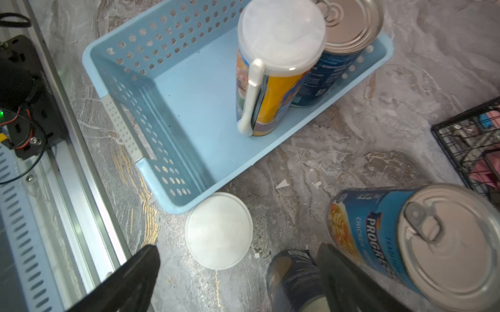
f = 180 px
1. Is the blue-labelled soup can at [353, 17] to your left, gripper-wise?
1: Yes 2: No
2
2. Should you shift left or right to be lined up with the light blue basket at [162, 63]?
1: left 2: right
1
3. distance camera the blue-labelled soup can at [353, 17]
1: 356 millimetres 2: 170 millimetres
2
4. on the wrist cam picture how far up or down is the blue-labelled soup can at [353, 17] from where the fingers aim
1: down 123 millimetres 2: up 123 millimetres
2
5. Which way in the onboard image, up or down, gets the tool pointing at the light blue basket?
1: down 2: up
2
